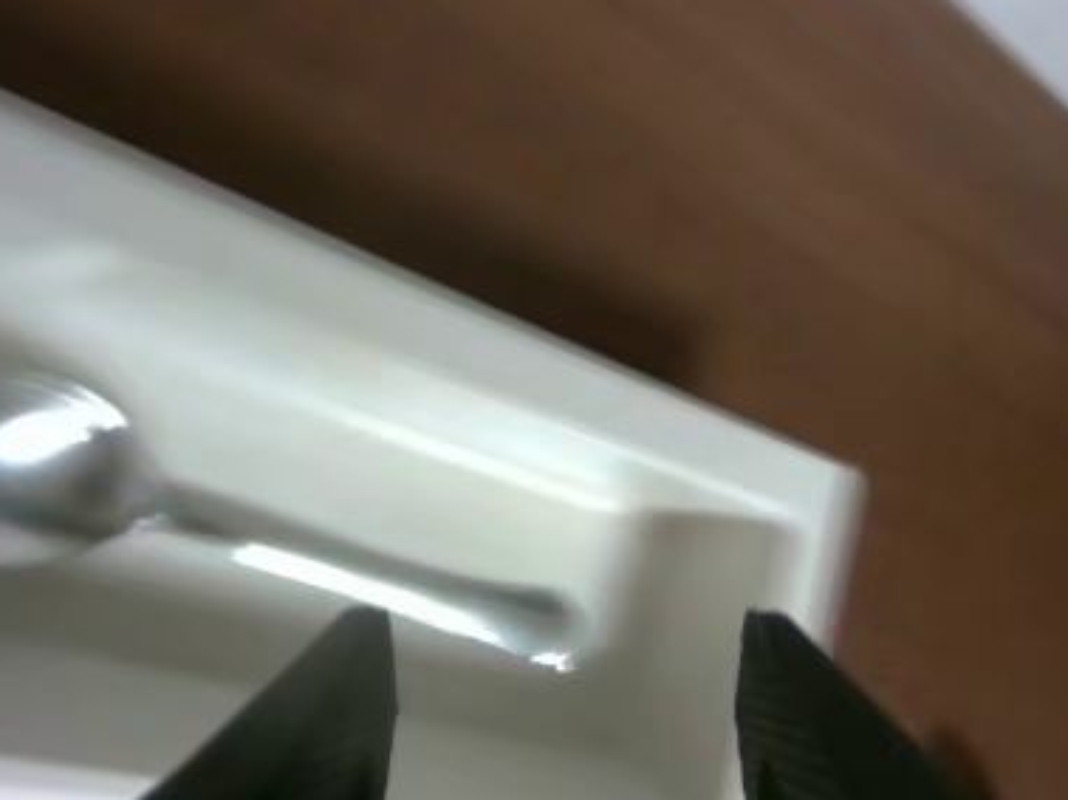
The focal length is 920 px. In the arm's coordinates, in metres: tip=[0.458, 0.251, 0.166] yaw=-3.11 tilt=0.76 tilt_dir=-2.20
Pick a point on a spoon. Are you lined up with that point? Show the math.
Spoon: pixel (7, 470)
Where the gripper would land, going straight down: (230, 530)
Error right in the image ≈ -0.052 m
Error up in the image ≈ 0.016 m
Image right, in the arm's axes = (cos(yaw), sin(yaw)) = (cos(-3.11), sin(-3.11)) = (-1.000, -0.032)
Image up, in the arm's axes = (-sin(yaw), cos(yaw)) = (0.032, -1.000)
Move = error right × image right + error up × image up = -0.052 × (-1.000, -0.032) + 0.016 × (0.032, -1.000) = (0.053, -0.014) m
Goal = tip + move = (0.458, 0.251) + (0.053, -0.014) = (0.511, 0.237) m
Distance to move = √(0.053² + (-0.014)²) = 0.055 m
Lined up (within 0.02 m)? 0.055 ≥ 0.02, so no
